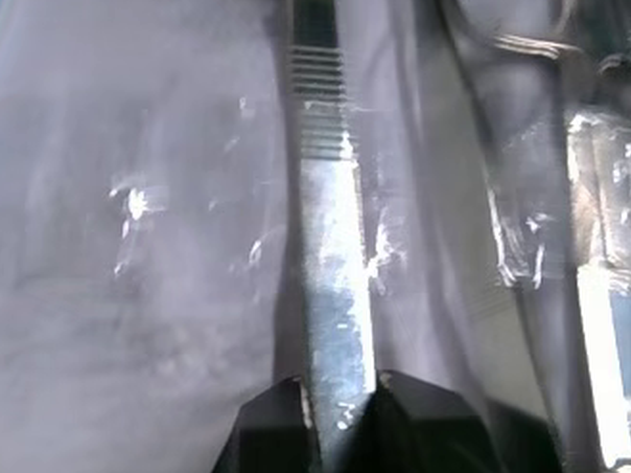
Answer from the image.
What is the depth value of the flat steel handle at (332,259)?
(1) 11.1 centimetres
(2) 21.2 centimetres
(1) 11.1 centimetres
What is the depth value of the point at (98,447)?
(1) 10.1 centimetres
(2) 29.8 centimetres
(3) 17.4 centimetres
(1) 10.1 centimetres
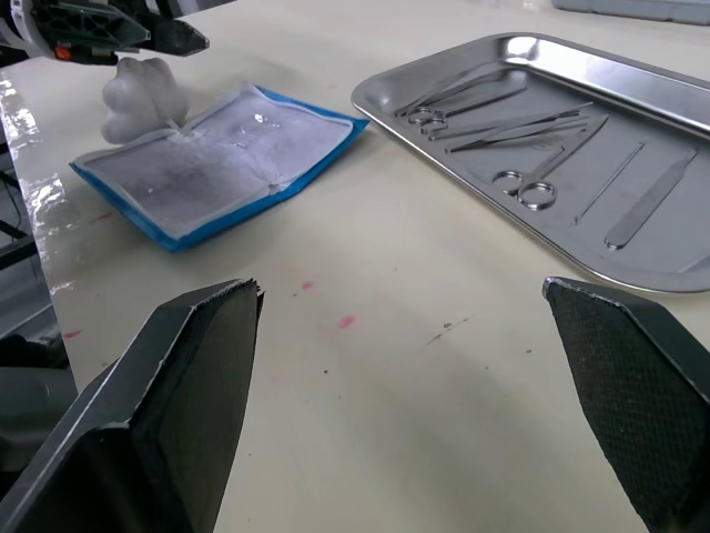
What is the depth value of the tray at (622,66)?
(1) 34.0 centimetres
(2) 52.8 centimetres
(1) 34.0 centimetres
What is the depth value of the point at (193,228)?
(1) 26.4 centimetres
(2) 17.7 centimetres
(1) 26.4 centimetres
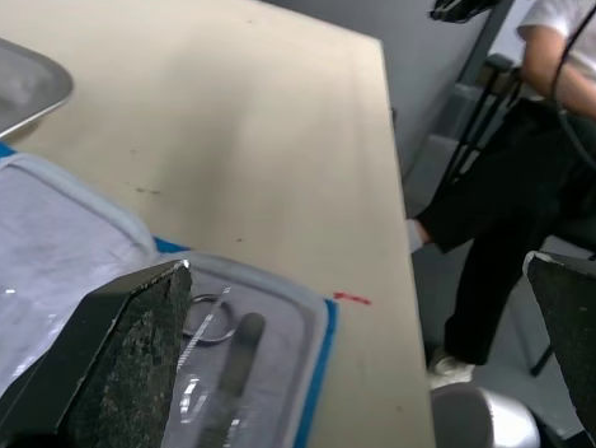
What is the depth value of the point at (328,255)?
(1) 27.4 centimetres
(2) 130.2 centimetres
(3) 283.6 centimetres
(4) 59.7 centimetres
(1) 27.4 centimetres
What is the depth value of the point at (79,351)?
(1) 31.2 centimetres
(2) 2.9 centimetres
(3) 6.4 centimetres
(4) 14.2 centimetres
(3) 6.4 centimetres
